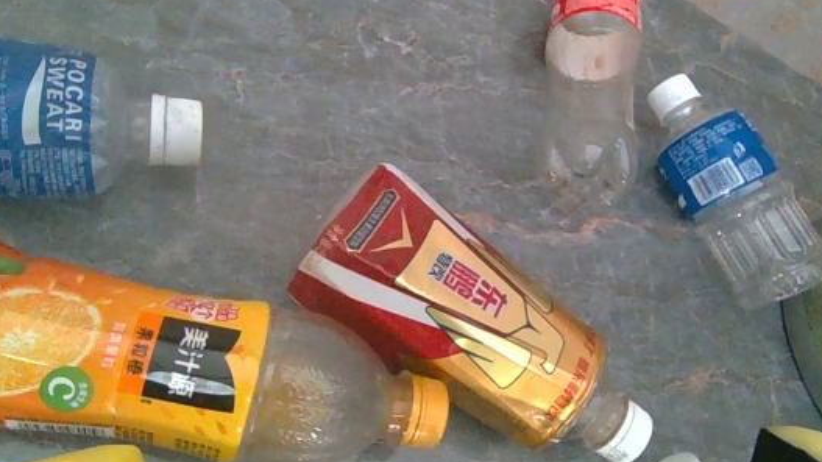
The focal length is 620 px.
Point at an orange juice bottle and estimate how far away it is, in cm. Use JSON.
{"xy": [60, 348], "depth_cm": 20.1}
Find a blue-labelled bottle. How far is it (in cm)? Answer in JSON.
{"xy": [718, 166], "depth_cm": 38.0}
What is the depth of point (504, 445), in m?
0.309
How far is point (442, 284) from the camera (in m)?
0.259
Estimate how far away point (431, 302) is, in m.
0.255
